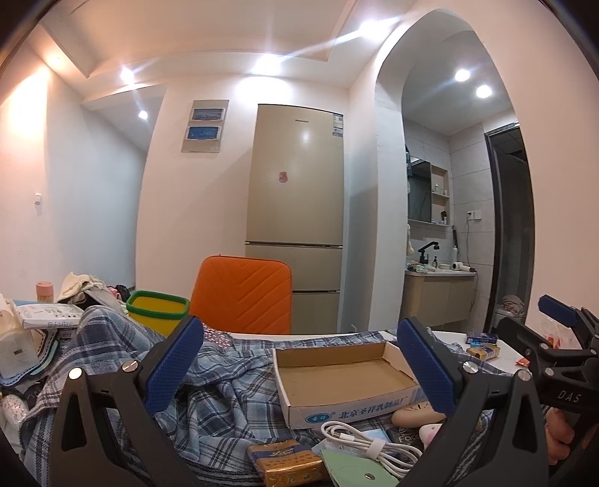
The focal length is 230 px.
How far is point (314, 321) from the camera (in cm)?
122.7
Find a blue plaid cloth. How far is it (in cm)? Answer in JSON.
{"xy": [225, 408], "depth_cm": 24.8}
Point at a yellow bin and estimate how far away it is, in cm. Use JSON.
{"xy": [167, 315], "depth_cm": 37.9}
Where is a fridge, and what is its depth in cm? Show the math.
Location: (296, 173)
Edge pixels: (247, 217), (342, 222)
Size in the image = √((342 − 247)² + (222 − 217)²) = 95 px
Physical size ≈ 51.0 cm
Distance from the camera = focal length × physical size ÷ size in the image = 230 × 51.0 ÷ 95 = 123.5 cm
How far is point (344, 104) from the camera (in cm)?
176.9
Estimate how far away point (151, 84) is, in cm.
143.0
